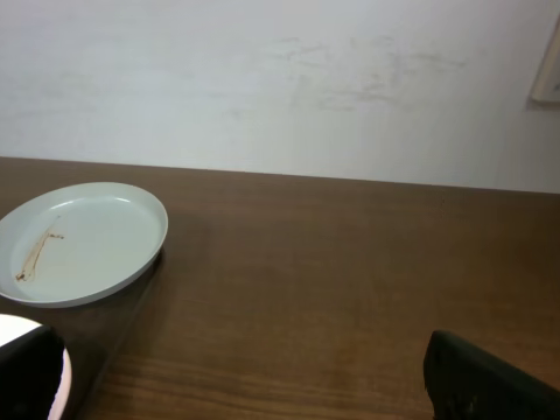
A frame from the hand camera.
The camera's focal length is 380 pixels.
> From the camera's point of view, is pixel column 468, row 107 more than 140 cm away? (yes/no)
no
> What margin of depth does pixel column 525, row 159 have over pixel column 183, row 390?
34.2 cm
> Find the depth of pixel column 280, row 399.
27.3 cm
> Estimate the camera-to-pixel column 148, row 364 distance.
28.6 cm
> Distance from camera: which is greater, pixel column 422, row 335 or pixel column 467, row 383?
pixel column 422, row 335
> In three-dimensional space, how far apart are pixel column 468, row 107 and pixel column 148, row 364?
54.5 cm
